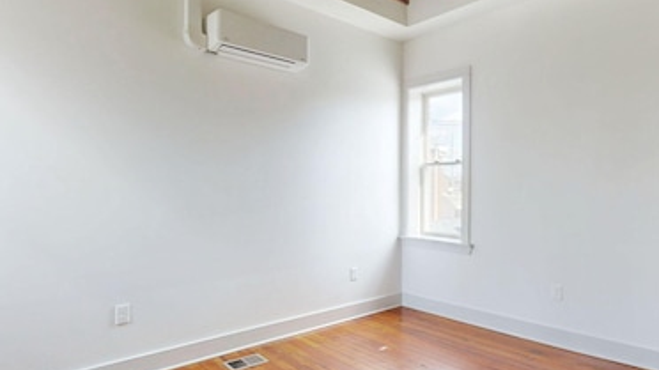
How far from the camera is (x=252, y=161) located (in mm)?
3371

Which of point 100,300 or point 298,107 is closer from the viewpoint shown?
point 100,300

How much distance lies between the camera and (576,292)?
3105 mm

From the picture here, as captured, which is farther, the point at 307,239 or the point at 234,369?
the point at 307,239

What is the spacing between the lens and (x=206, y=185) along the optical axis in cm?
314

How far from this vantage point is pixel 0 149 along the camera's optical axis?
7.85 feet

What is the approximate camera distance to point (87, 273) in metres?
2.66

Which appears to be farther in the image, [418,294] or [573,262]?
[418,294]

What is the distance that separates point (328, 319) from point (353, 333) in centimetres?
31

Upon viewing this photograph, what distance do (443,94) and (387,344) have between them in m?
2.41

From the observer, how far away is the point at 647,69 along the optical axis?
2.78 meters

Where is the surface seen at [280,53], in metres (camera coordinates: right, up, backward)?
(-0.34, 0.95, -3.28)

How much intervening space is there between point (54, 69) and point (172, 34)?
0.74 m

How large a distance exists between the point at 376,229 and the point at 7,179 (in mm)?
2818

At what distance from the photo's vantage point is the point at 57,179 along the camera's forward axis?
2557 millimetres

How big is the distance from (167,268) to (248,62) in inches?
61.2

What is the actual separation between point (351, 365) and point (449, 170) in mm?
2118

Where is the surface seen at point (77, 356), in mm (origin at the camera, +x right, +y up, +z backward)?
(-1432, -984, -2631)

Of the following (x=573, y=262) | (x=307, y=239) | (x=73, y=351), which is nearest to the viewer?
(x=73, y=351)

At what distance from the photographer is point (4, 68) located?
240 centimetres

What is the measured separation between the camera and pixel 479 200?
3.72 meters

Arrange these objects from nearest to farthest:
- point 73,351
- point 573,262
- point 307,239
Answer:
point 73,351
point 573,262
point 307,239

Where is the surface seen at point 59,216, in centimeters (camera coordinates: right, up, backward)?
(-149, -18, -257)
